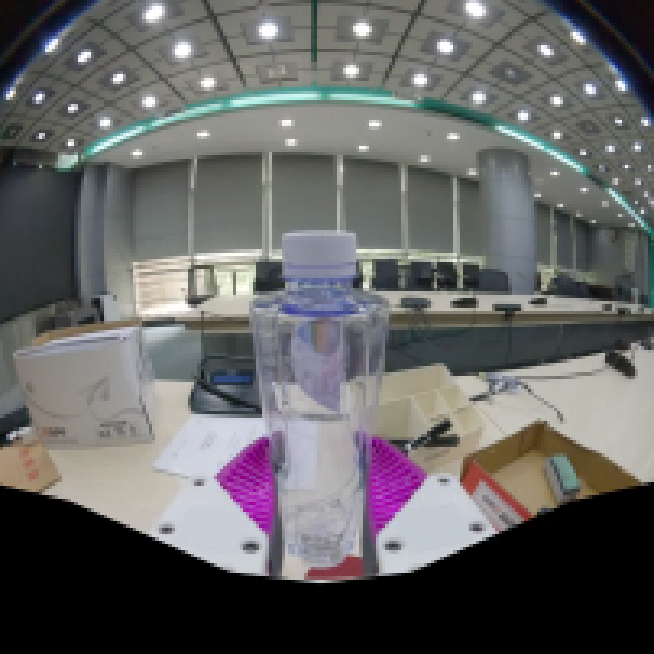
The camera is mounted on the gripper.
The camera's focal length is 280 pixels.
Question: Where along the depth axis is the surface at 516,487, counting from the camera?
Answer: Depth: 323 mm.

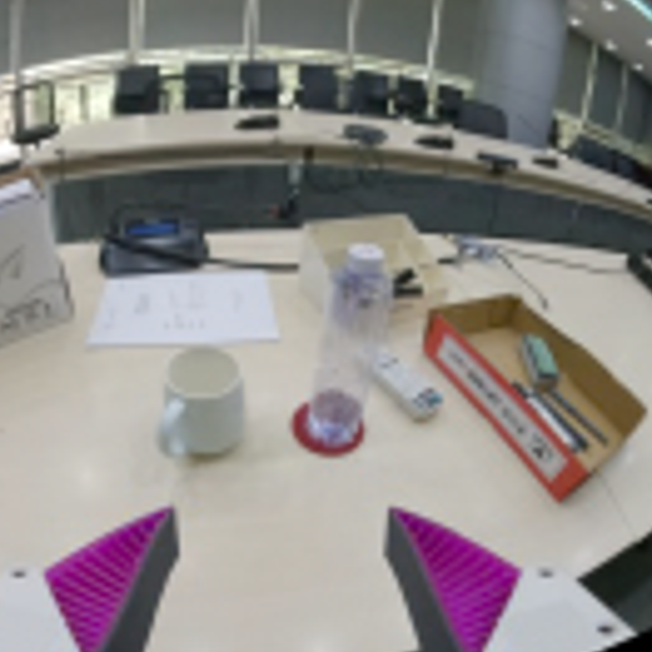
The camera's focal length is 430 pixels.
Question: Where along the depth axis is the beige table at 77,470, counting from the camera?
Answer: Depth: 413 mm.

